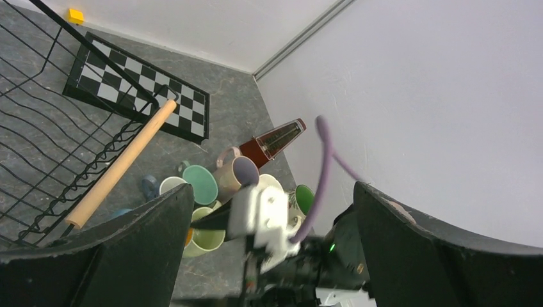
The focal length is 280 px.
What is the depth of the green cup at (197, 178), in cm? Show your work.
Actual span ≈ 10.7 cm
Endpoints: (188, 162), (212, 203)
Span in the image = sqrt((212 - 188)^2 + (203 - 162)^2) = 48 px
Depth = focal length * actual span / span in the image = 280 * 10.7 / 48 = 62.4 cm
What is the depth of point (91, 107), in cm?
57.1
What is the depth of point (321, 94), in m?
0.973
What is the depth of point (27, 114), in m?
0.484
